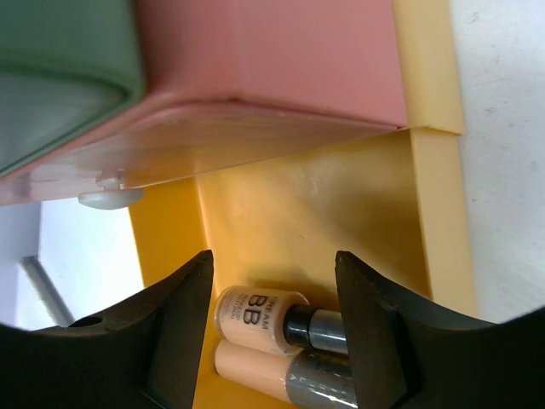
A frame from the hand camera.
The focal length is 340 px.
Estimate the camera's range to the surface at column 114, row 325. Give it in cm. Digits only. 6.9
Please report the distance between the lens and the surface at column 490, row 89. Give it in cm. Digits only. 13.8
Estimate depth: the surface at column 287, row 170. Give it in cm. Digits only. 20.4
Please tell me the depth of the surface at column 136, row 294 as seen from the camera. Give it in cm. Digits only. 9.6
